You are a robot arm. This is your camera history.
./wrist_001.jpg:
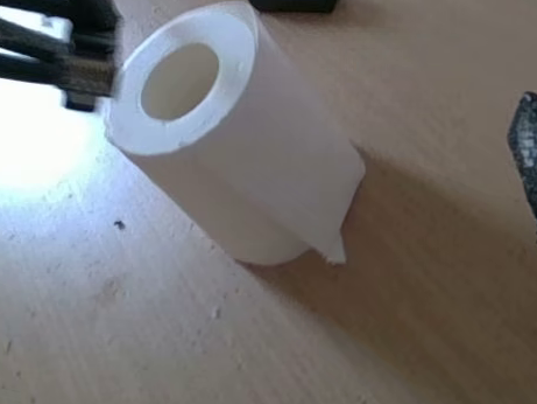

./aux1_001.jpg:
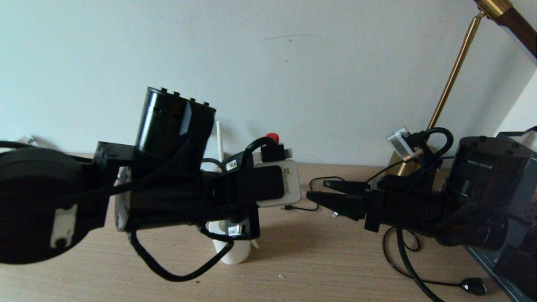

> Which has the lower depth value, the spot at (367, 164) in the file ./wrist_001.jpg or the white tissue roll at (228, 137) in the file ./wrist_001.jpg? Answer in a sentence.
Comparing the spot at (367, 164) in the file ./wrist_001.jpg with the white tissue roll at (228, 137) in the file ./wrist_001.jpg, the nearer to the camera is the white tissue roll at (228, 137) in the file ./wrist_001.jpg.
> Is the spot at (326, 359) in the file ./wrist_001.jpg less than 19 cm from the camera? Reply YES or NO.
NO
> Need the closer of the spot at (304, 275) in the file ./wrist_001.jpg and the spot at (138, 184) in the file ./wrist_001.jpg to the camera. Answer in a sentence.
From the camera's viewpoint, the closer of the spot at (304, 275) in the file ./wrist_001.jpg and the spot at (138, 184) in the file ./wrist_001.jpg is the spot at (304, 275) in the file ./wrist_001.jpg.
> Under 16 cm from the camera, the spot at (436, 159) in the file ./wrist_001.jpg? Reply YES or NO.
NO
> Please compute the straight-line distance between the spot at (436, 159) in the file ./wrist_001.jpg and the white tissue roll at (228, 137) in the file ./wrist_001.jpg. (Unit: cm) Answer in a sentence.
As the crow flies, the spot at (436, 159) in the file ./wrist_001.jpg to the white tissue roll at (228, 137) in the file ./wrist_001.jpg is 9.8 cm.
